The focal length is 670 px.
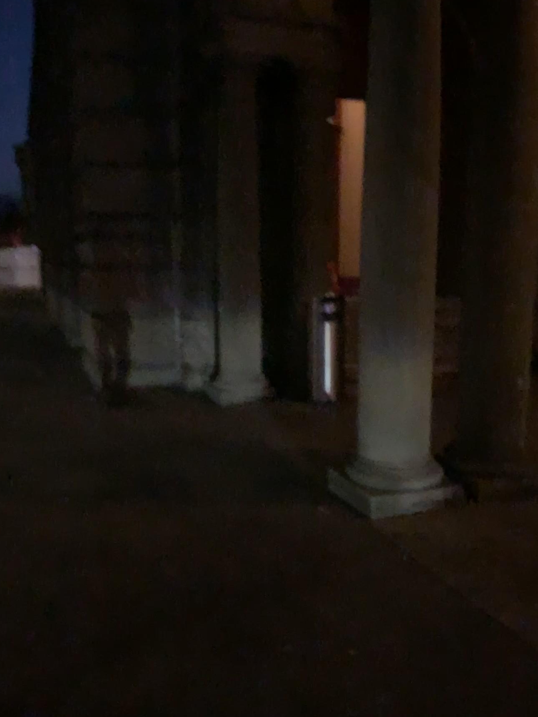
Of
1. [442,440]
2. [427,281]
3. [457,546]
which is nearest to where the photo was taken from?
[457,546]

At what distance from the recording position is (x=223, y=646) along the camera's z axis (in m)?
2.45

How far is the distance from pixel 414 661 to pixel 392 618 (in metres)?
0.29

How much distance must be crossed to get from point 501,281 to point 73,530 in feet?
8.99

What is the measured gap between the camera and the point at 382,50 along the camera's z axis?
3.46 metres

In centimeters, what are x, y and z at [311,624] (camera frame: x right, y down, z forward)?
(16, 103, 258)

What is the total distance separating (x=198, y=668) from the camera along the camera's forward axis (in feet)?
7.63

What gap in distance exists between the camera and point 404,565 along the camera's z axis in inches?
120

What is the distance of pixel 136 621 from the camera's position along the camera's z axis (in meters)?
2.63

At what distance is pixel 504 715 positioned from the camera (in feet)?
6.73

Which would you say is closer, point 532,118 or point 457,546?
point 457,546

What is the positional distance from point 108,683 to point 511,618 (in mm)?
1516

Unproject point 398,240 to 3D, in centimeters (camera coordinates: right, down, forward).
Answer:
(69, -63, 358)

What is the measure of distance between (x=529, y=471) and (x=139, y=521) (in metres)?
2.29

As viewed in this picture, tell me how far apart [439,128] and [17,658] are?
319cm

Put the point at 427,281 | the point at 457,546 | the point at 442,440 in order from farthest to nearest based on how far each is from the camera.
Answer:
the point at 442,440
the point at 427,281
the point at 457,546

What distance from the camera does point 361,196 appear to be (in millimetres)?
3597

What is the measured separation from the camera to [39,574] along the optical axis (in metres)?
3.02

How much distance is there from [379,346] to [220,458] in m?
1.55

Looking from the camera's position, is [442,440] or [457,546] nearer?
[457,546]

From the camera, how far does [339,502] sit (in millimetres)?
3821

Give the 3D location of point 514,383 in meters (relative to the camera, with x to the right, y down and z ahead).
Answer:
(1.43, 0.15, 3.90)
